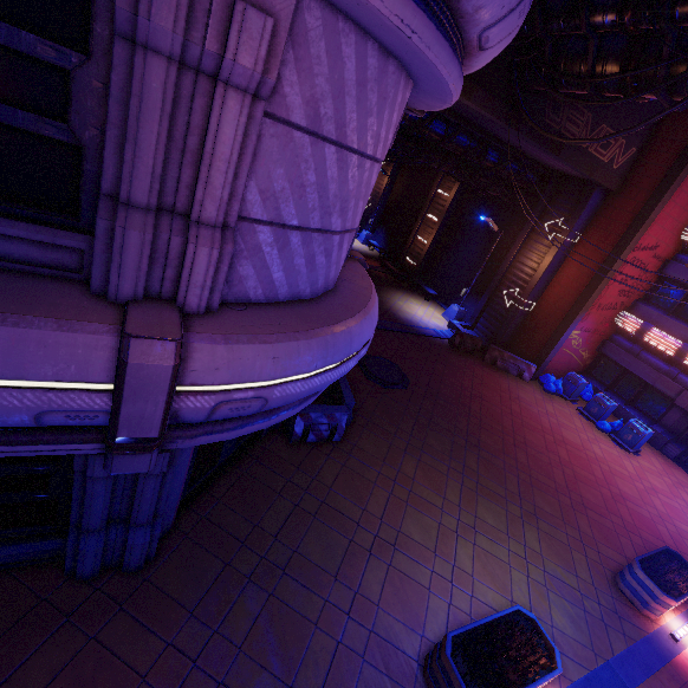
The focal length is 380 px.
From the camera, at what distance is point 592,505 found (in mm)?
12115

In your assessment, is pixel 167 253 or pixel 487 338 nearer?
pixel 167 253

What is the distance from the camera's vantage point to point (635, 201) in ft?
53.2

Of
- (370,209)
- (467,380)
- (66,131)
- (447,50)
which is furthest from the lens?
(370,209)

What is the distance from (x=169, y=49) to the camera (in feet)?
9.10

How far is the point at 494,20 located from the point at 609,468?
16.0m

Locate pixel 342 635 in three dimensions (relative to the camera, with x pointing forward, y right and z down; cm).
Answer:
(634, -3, 477)

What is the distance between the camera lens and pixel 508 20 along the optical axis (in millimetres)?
3921

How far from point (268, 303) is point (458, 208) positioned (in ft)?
77.3

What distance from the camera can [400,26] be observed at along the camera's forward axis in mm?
3104

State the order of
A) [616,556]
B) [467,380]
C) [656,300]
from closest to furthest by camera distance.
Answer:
[616,556] → [467,380] → [656,300]

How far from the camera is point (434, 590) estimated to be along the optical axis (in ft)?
25.0

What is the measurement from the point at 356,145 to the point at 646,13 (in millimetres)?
8293

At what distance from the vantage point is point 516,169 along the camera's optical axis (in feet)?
61.9

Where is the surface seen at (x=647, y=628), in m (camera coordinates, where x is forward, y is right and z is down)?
(8.79, 6.94, 6.49)

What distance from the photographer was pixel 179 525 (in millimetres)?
6850

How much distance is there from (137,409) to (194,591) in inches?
168

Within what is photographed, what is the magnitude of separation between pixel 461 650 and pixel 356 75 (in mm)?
8142

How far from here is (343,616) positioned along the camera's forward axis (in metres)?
6.59

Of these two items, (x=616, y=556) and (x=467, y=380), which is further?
(x=467, y=380)

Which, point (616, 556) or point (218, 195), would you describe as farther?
point (616, 556)

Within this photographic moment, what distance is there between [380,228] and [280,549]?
2948 cm

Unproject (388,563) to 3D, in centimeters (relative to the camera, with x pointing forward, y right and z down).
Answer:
(775, 90, 441)
